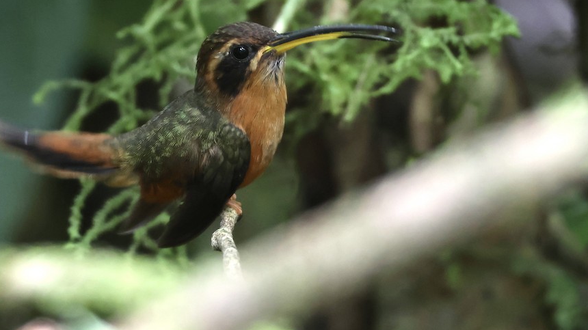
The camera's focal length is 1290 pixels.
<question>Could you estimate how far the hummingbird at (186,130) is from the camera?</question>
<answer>About 12.6 inches</answer>
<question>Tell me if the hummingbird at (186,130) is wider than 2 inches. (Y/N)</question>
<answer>N</answer>
